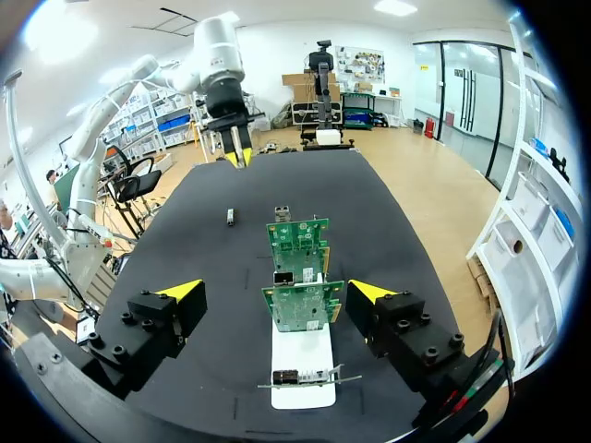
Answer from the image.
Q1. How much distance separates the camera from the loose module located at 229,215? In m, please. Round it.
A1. It's 0.45 meters away.

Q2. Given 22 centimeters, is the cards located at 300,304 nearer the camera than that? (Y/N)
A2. Y.

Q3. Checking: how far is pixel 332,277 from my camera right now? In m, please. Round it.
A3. About 0.31 meters.

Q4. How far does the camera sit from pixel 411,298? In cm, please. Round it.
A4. I'd say 6 centimeters.

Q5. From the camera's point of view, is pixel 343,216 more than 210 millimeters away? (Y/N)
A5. Y.

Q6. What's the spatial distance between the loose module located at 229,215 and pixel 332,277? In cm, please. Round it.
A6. Around 27 centimeters, point to point.

